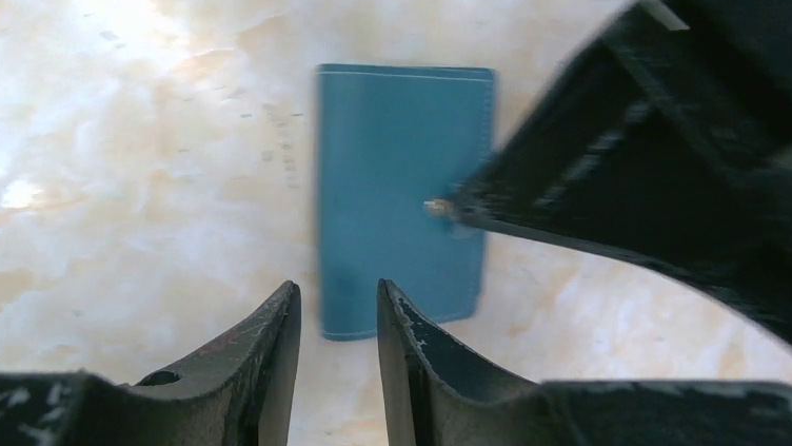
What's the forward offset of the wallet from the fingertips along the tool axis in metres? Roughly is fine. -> The approach-axis offset between the TCP and the wallet is 0.06 m.
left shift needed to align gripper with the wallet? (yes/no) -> no
